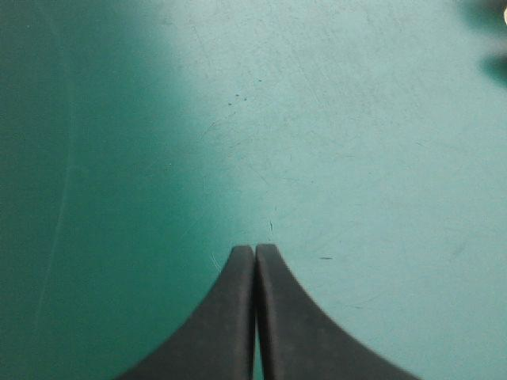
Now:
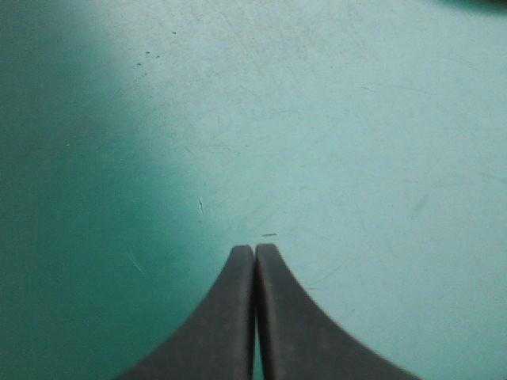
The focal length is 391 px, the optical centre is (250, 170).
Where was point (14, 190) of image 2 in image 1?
[127, 195]
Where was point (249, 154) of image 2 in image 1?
[314, 189]
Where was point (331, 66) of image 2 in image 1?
[391, 121]
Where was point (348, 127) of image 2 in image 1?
[401, 176]
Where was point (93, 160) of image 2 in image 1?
[188, 179]
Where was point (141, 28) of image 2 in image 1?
[233, 74]
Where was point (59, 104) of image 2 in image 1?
[164, 131]
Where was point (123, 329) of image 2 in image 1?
hidden
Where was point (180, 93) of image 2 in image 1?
[261, 131]
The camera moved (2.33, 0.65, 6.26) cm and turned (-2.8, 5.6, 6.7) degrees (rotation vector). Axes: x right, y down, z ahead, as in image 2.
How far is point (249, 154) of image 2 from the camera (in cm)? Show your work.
Match in image 1: (314, 189)
Lens distortion: small
Corrected for the turn = (314, 189) rotated by (2.8, -5.6, -6.7) degrees = (276, 165)
Shift in x = 276 − 249 = 27 px
Pixels from centre = 276 − 250 = 26 px
Depth = (focal length × move right − pixels from centre × move ahead) ÷ shift = (391 × 2.33 − 26 × 6.26) ÷ 27 = (911.03 − 162.76) ÷ 27 = 748.27 ÷ 27 = 27.7 cm
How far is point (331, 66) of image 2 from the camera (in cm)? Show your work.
Match in image 1: (391, 121)
Lens distortion: small
Corrected for the turn = (391, 121) rotated by (2.8, -5.6, -6.7) degrees = (343, 90)
Shift in y = 90 − 66 = 24 px
Pixels from centre = 90 − 170 = -80 px
Depth = (focal length × move down − pixels from centre × move ahead) ÷ shift = (391 × 0.65 − (-80) × 6.26) ÷ 24 = (254.15 − (-500.8)) ÷ 24 = 754.95 ÷ 24 = 31.5 cm
